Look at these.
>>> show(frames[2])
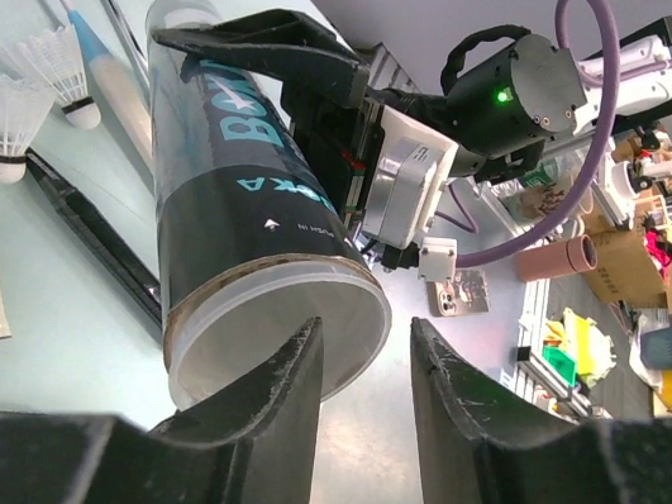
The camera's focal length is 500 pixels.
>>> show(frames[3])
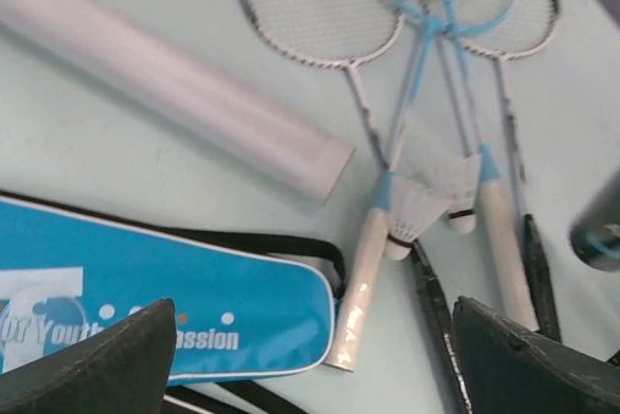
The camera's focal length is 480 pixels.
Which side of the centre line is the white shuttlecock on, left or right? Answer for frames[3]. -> right
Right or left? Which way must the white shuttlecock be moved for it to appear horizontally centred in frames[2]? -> right
